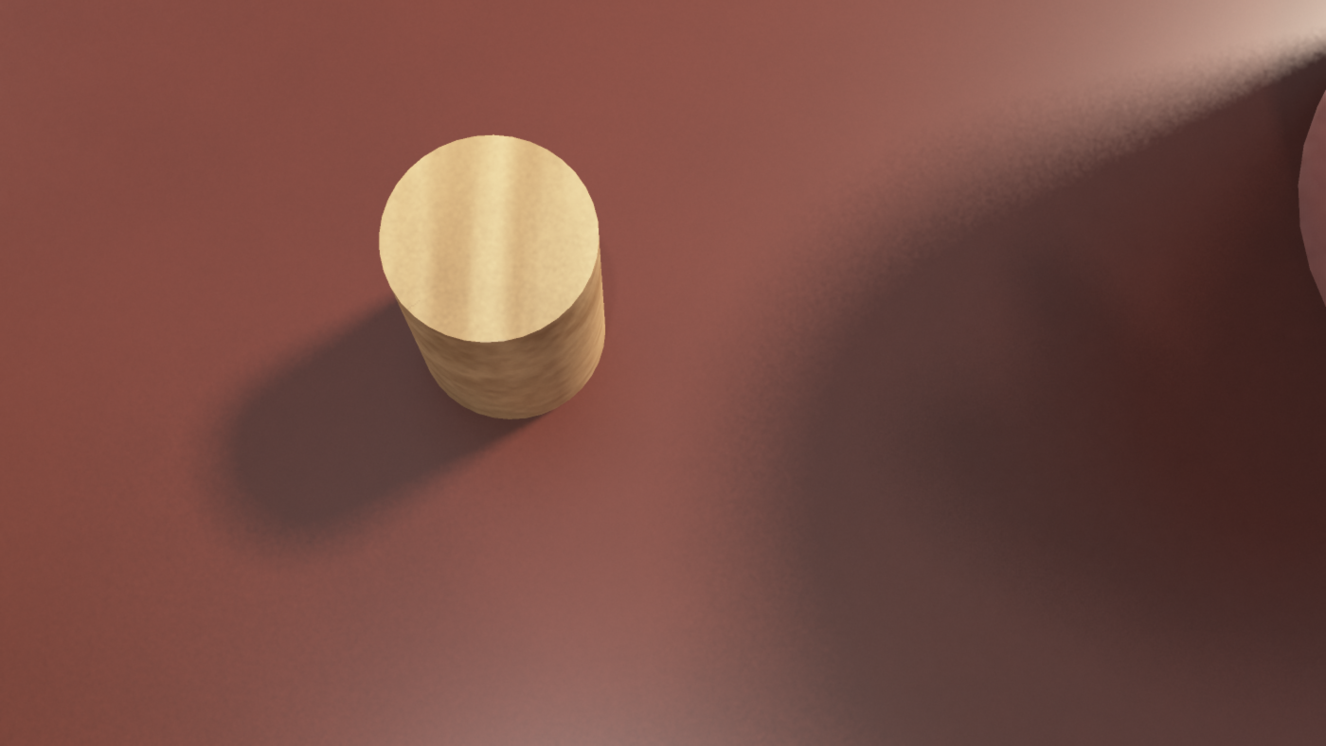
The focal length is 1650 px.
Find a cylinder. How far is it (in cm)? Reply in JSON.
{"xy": [497, 274], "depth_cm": 20.0}
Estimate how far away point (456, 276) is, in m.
0.200
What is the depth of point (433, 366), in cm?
22.4
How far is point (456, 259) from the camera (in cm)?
20.0
